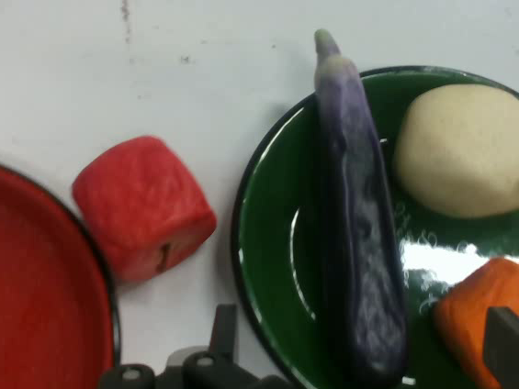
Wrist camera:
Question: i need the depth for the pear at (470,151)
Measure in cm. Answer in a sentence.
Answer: The pear at (470,151) appears at a camera distance of 29.3 centimetres.

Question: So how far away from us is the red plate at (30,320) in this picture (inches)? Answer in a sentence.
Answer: In camera coordinates, the red plate at (30,320) has a depth of 12.3 inches.

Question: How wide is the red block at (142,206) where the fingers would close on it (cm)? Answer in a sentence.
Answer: To grasp the red block at (142,206), the gripper must open about 6.0 centimetres.

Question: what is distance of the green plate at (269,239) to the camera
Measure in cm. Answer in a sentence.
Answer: The z-distance from the camera to the green plate at (269,239) is 31.7 centimetres.

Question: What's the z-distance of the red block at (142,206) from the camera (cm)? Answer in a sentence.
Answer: The red block at (142,206) has a depth from the camera of 27.9 centimetres.

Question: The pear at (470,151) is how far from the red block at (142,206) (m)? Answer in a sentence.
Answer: Between the red block at (142,206) and the pear at (470,151), the distance is 0.172 metres.

